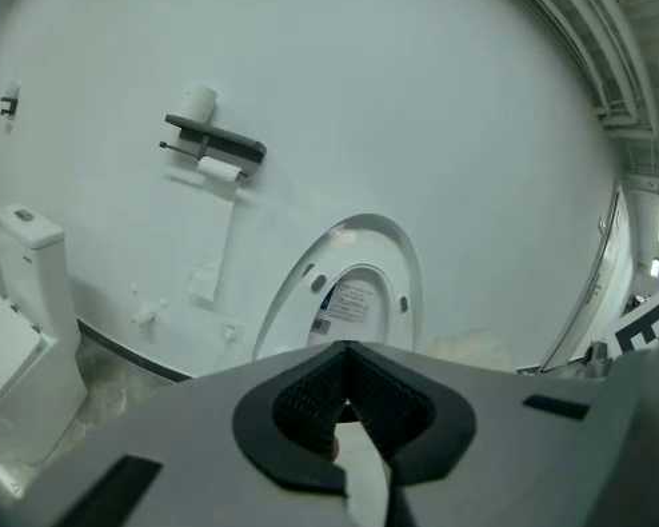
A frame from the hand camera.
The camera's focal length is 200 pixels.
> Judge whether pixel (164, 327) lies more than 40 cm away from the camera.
Yes
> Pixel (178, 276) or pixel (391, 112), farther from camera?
Pixel (178, 276)
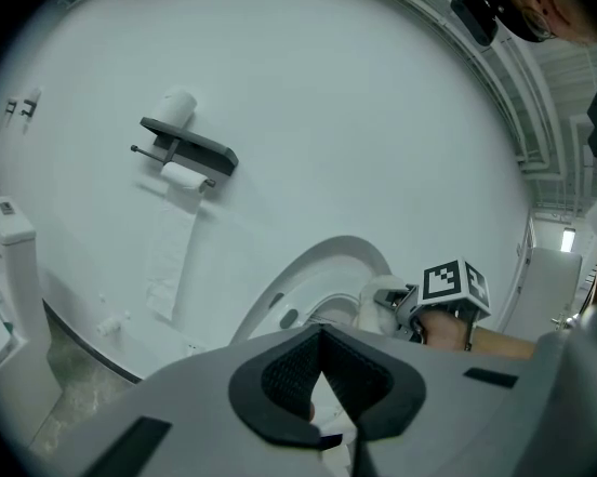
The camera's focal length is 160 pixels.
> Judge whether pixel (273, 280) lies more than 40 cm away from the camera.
No
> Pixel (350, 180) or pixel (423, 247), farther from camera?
Pixel (423, 247)
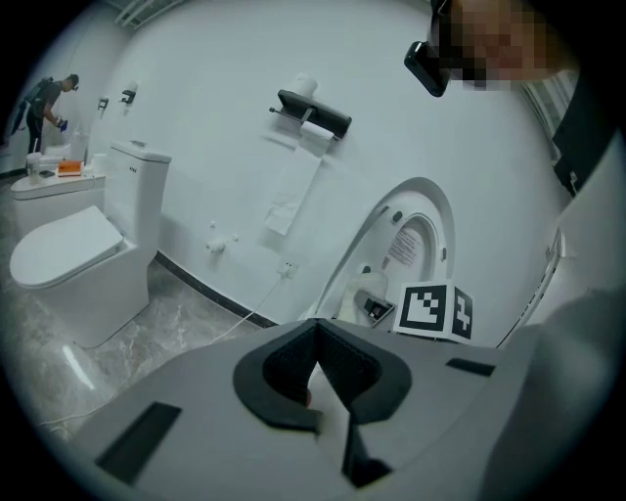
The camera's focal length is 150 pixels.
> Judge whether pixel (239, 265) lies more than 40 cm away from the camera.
Yes
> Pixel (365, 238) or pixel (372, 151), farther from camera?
Pixel (372, 151)
